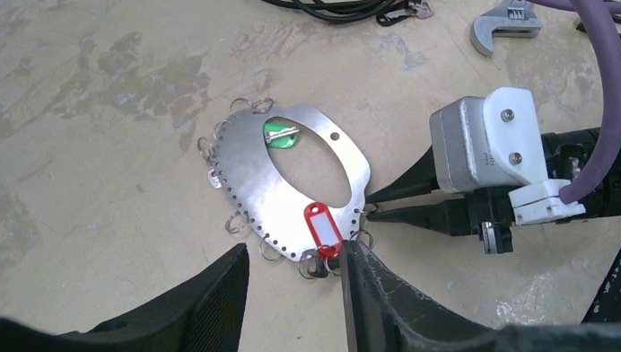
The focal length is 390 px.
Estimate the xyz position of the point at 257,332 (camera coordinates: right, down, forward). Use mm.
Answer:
(-43, 126, 308)

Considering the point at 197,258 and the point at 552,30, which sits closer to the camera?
the point at 197,258

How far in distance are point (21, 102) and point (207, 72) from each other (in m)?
0.201

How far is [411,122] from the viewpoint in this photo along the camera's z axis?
1.223 ft

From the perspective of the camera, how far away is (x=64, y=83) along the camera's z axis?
42.2 cm

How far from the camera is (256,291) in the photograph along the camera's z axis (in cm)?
32.1

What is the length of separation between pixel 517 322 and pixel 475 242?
70 mm

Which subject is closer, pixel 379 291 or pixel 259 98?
pixel 379 291

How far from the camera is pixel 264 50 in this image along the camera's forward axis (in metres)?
0.420

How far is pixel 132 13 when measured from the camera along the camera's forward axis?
45.6 cm

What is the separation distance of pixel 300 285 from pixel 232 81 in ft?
0.724

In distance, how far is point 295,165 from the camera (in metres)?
0.364

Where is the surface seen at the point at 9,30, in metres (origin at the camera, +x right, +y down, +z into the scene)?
(-0.352, -0.169, 0.459)

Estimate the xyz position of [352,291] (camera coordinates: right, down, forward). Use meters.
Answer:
(0.013, 0.036, 0.121)

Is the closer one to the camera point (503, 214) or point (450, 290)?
point (503, 214)

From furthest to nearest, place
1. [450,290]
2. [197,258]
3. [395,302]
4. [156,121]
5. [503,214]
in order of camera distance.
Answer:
[156,121] → [197,258] → [450,290] → [503,214] → [395,302]

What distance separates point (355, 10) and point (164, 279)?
33.3 cm

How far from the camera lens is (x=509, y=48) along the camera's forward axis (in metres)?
0.398

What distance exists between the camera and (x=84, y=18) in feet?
1.505

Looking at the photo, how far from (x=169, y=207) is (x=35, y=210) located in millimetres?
129

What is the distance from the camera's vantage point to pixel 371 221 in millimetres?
335

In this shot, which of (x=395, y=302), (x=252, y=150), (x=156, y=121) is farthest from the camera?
(x=156, y=121)

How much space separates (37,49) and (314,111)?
0.330m
